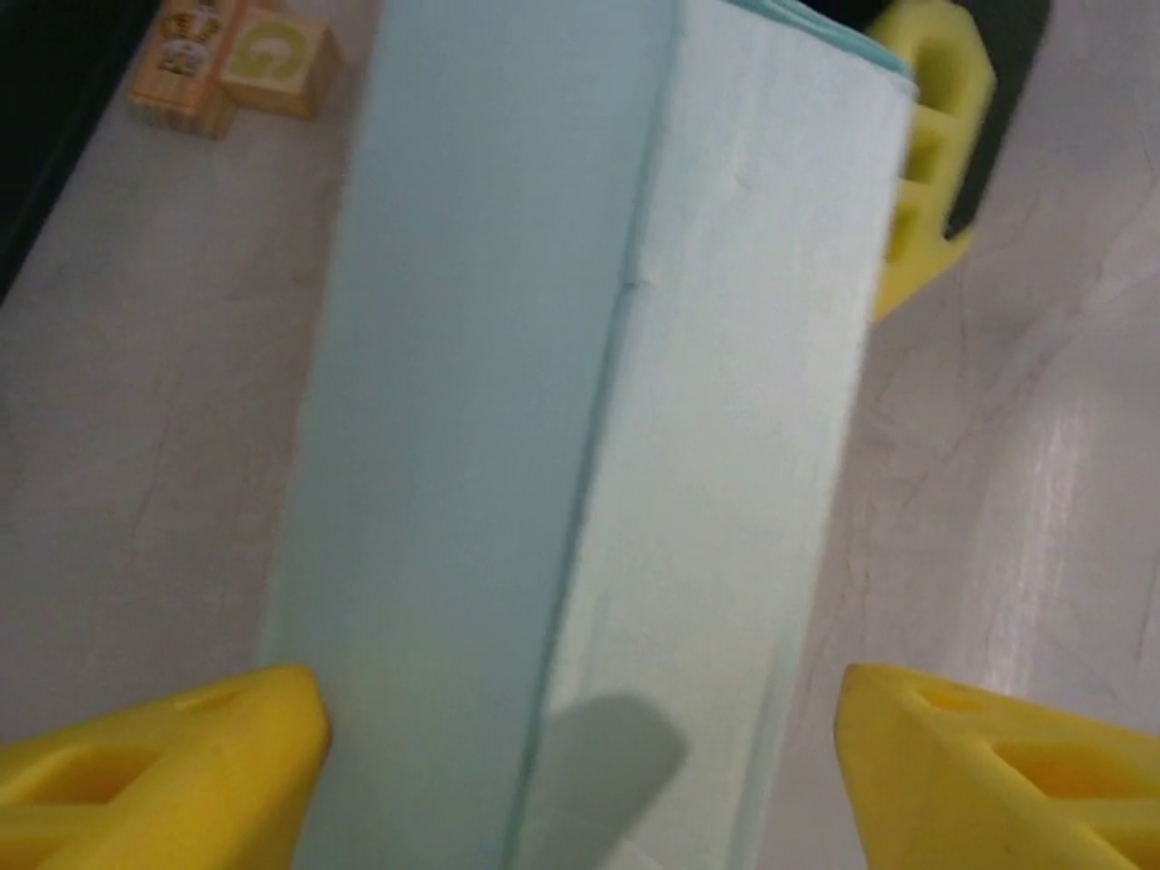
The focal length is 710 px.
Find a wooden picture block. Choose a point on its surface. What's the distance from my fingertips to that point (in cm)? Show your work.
Where the fingertips would meet: at (575, 706), depth ≈ 9.3 cm
Wooden picture block: at (283, 55), depth ≈ 23.5 cm
Ahead = object depth - fingertip depth = 23.5 - 9.3 = 14.2 cm
Right of the fingertips ≈ -9.6 cm
Down from the fingertips ≈ -16.2 cm
Distance = √(ahead² + right² + down²) = √(14.2² + (-9.6)² + (-16.2)²) = 23.6 cm
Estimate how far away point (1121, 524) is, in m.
0.197
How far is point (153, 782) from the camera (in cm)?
6.3
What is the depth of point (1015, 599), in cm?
19.5
